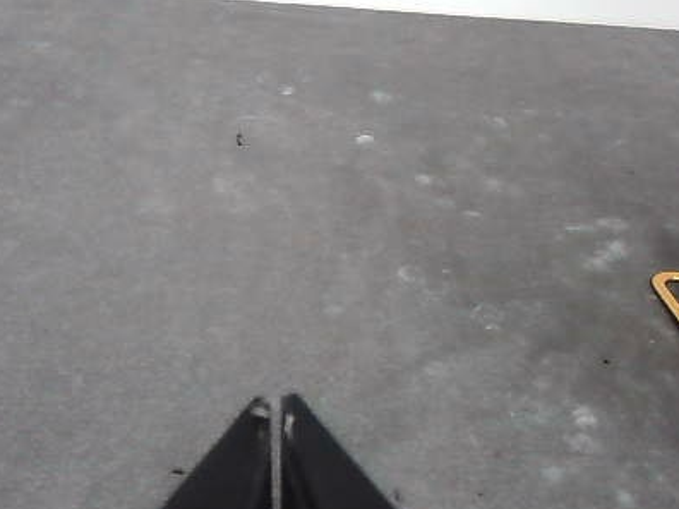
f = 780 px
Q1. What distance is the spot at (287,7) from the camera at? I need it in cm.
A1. 68.1

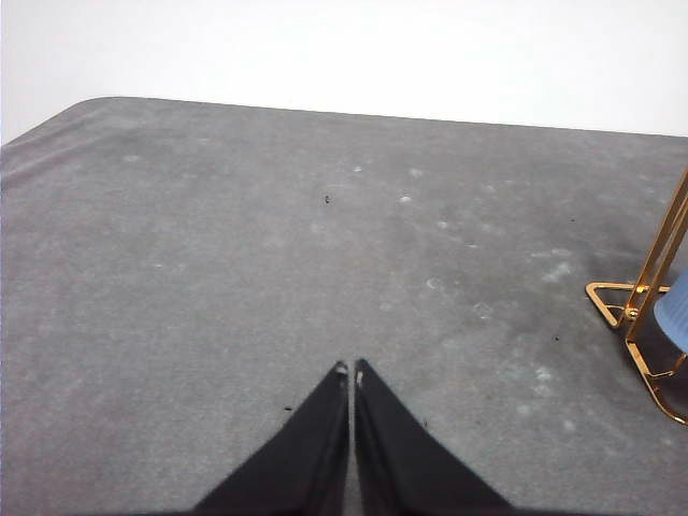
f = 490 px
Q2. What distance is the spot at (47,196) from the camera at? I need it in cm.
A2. 43.2

